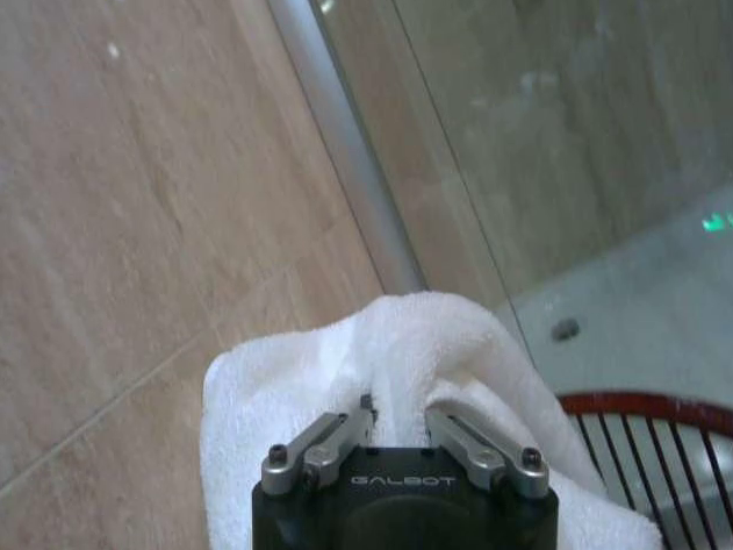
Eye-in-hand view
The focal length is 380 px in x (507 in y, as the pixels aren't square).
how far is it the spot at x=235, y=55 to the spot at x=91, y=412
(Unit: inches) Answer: 9.9 inches
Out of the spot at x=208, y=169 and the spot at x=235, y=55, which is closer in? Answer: the spot at x=208, y=169
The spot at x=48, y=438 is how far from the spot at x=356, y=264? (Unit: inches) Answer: 11.8 inches
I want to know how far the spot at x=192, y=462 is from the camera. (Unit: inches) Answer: 7.2 inches
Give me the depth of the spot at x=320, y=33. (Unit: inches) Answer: 17.1 inches
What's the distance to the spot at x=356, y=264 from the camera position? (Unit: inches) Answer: 16.3 inches
